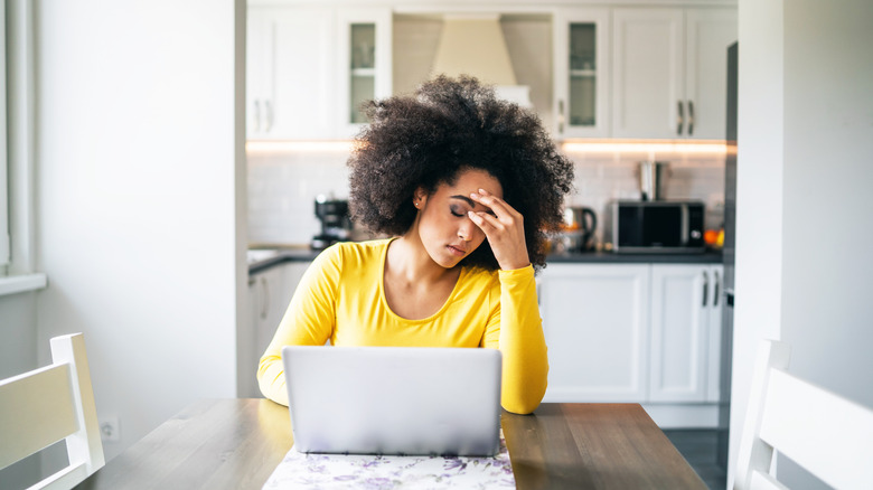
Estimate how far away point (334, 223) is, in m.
3.588
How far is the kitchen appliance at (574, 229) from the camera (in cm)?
353.1
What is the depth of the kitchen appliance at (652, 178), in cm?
360.4
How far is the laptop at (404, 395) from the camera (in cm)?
83.4
